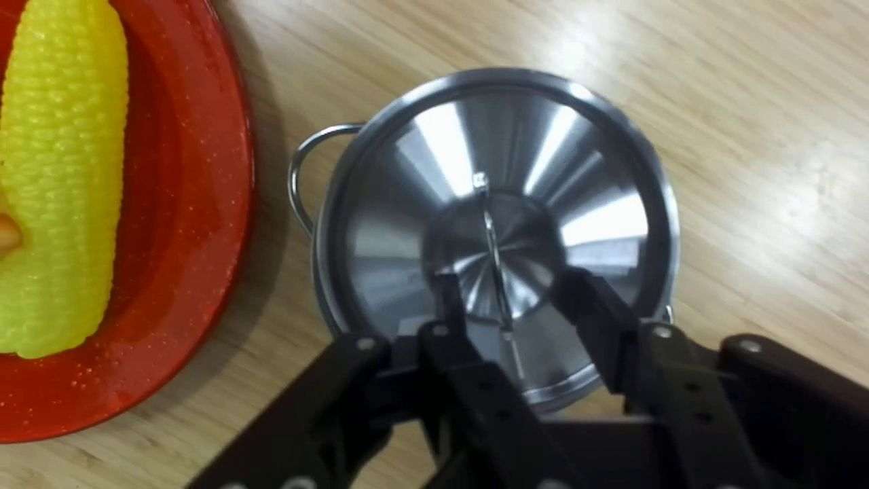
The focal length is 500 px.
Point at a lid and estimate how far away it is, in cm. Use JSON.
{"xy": [499, 182], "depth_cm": 17.0}
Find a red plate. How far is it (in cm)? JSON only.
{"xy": [188, 165], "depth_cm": 21.1}
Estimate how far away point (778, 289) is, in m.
0.22
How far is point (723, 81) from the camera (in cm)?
20.6
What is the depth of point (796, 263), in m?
0.22
